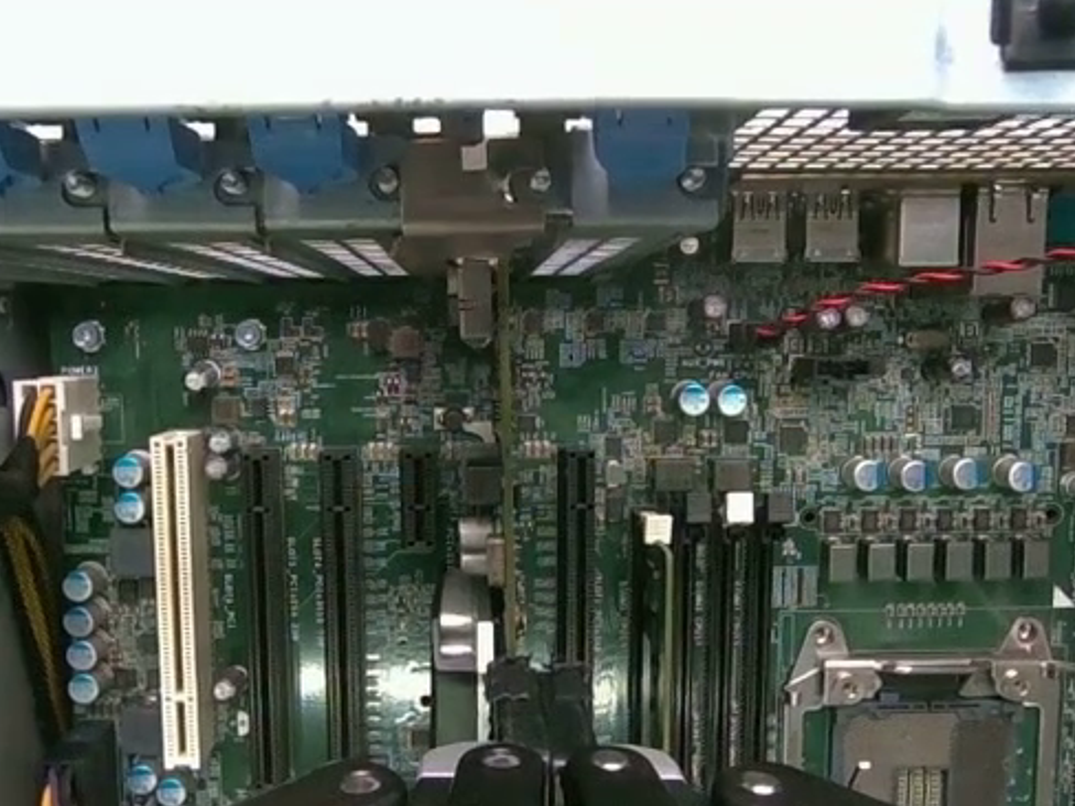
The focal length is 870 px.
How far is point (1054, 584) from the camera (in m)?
0.234
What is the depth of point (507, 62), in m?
0.074
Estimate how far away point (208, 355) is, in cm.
22.5
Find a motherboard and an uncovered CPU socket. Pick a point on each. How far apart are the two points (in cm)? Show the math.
Motherboard: at (800, 540), depth ≈ 23.1 cm
Uncovered CPU socket: at (952, 736), depth ≈ 23.5 cm
Difference in the image plane ≈ 7.0 cm
Depth difference = 23.5 - 23.1 = 0.4 cm
Distance = √(difference in the image plane² + depth difference²) = √(7.0² + 0.4²) = 7.0 cm
